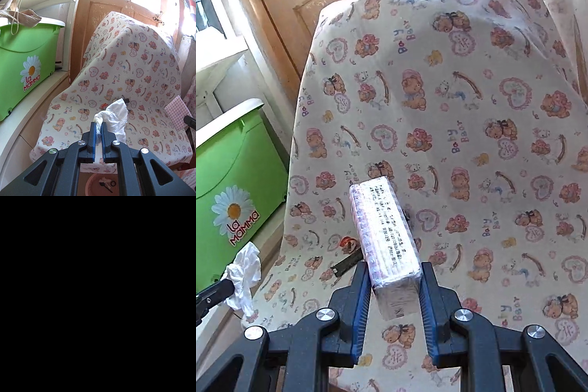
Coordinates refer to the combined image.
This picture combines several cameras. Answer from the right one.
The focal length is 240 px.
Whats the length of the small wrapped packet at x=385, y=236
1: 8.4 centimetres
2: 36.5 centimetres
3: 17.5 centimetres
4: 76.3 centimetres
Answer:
1: 8.4 centimetres
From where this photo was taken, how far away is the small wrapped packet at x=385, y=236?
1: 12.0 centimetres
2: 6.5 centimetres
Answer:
1: 12.0 centimetres
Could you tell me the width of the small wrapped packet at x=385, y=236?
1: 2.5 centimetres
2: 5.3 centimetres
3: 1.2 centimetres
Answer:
1: 2.5 centimetres
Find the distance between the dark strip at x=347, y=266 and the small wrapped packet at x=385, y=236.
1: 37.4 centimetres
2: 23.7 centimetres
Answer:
2: 23.7 centimetres
